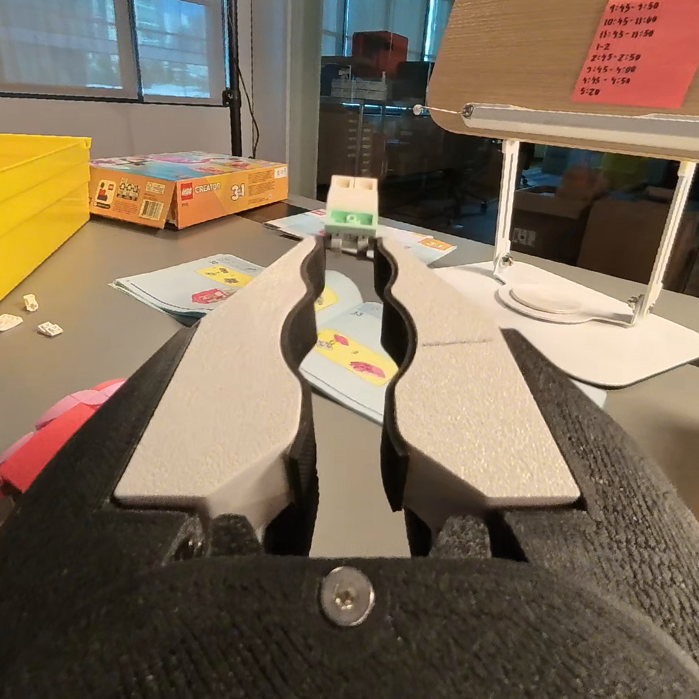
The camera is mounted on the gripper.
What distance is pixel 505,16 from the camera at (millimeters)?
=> Its depth is about 367 mm.
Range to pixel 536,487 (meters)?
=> About 0.069 m.
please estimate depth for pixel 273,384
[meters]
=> Roughly 0.084 m from the viewpoint.
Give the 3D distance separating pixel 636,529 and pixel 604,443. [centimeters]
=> I'd say 1.3 cm.
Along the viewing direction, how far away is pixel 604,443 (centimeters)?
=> It's 7.4 cm away.
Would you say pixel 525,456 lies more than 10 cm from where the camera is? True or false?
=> false
